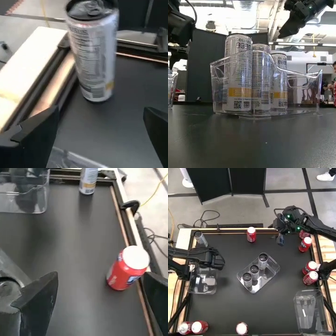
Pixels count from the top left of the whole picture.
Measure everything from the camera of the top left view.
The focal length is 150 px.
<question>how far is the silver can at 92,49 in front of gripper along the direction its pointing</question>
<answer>roughly 75 mm</answer>
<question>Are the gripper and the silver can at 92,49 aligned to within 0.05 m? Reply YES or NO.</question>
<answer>YES</answer>
